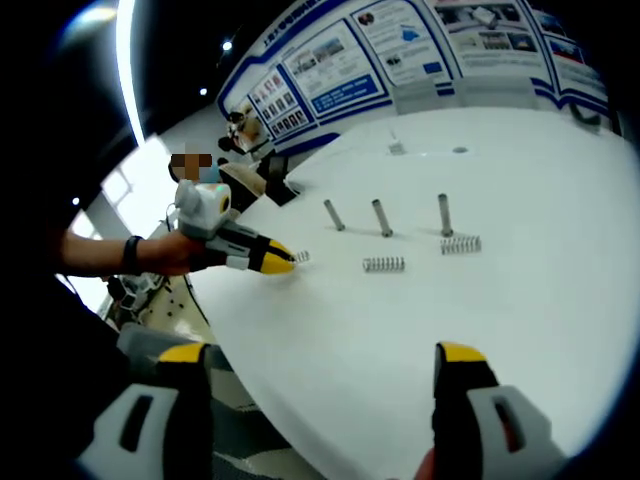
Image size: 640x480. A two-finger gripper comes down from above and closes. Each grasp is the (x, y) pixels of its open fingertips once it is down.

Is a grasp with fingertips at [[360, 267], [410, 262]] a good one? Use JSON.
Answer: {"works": true}

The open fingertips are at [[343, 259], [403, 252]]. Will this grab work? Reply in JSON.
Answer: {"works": false, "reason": "misses"}

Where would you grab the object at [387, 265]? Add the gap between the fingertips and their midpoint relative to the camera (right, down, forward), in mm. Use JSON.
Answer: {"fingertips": [[353, 267], [418, 262]], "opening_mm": 86, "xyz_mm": [76, 22, 253]}

